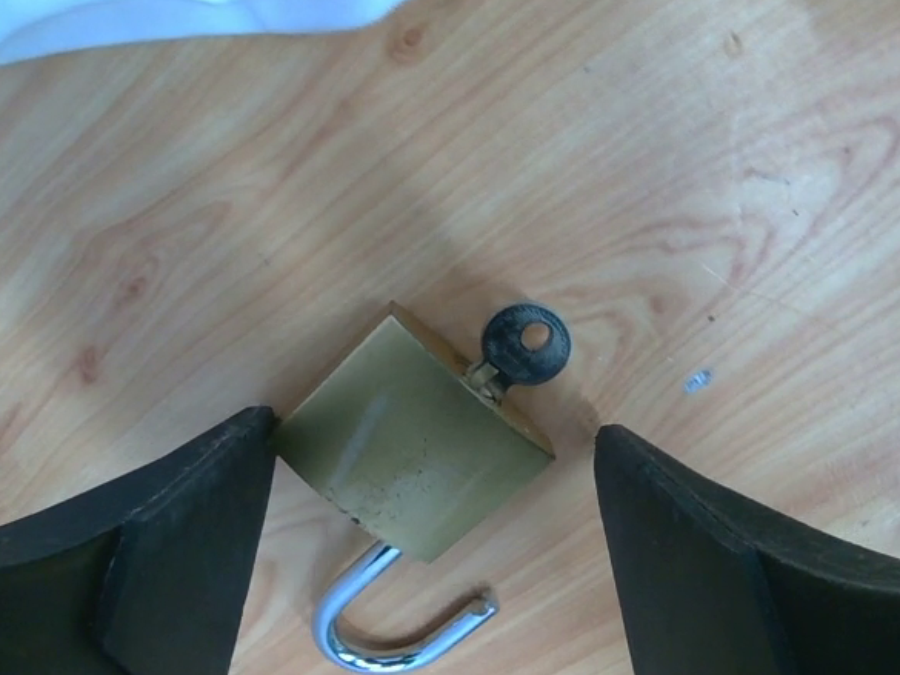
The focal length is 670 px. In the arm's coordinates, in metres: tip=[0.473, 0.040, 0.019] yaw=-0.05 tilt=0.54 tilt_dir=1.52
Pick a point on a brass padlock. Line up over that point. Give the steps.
Brass padlock: pixel (413, 455)
Going straight down, the gripper lands at: (434, 429)
Offset right in the picture ~ -0.004 m
Offset up in the picture ~ 0.000 m
Picture right, in the arm's axes = (cos(yaw), sin(yaw)) = (cos(-0.05), sin(-0.05)) = (0.999, -0.050)
Picture up, in the arm's axes = (-sin(yaw), cos(yaw)) = (0.050, 0.999)
Move = offset right * picture right + offset up * picture up = -0.004 * (0.999, -0.050) + 0.000 * (0.050, 0.999) = (-0.004, 0.000) m
Target = tip + move = (0.473, 0.040) + (-0.004, 0.000) = (0.469, 0.040) m
Length of the move = sqrt((-0.004)**2 + 0.000**2) = 0.004 m
Lined up before the move (within 0.02 m)? 0.004 < 0.02, so yes
